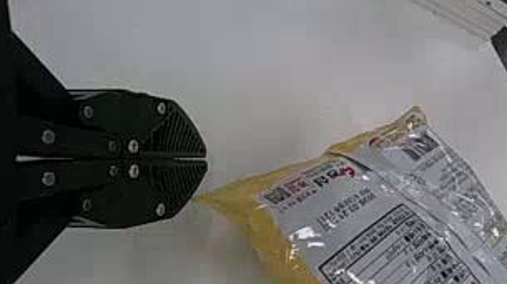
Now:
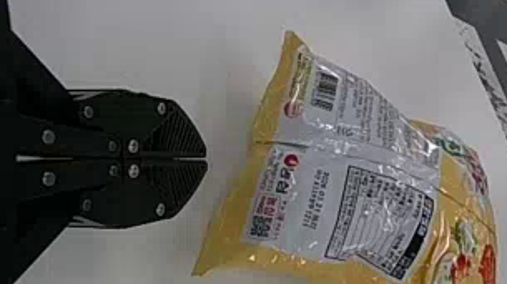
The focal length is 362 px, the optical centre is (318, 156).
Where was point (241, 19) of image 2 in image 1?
[284, 94]
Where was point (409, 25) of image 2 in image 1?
[467, 91]
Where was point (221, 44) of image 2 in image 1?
[260, 126]
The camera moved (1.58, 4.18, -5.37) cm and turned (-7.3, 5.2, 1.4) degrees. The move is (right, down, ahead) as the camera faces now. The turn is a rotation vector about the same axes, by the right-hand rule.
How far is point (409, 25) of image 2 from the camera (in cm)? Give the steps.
In image 1: (467, 91)
Lens distortion: small
With the camera's turn undone = (467, 91) rotated by (7.3, -5.2, -1.4) degrees = (432, 42)
Parallax in x = 432 - 409 = 23 px
Pixels from centre = 432 - 318 = 114 px
Depth = (focal length × move right - pixels from centre × move ahead) / parallax = (362 × 1.58 - 114 × (-5.37)) / 23 = (571.96 - (-612.18)) / 23 = 1184.14 / 23 = 51.5 cm
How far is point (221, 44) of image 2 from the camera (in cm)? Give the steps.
In image 1: (260, 126)
Lens distortion: small
With the camera's turn undone = (260, 126) rotated by (7.3, -5.2, -1.4) degrees = (223, 80)
Parallax in y = 80 - 44 = 36 px
Pixels from centre = 80 - 156 = -76 px
Depth = (focal length × move down - pixels from centre × move ahead) / parallax = (362 × 4.18 - (-76) × (-5.37)) / 36 = (1513.16 - 408.12) / 36 = 1105.04 / 36 = 30.7 cm
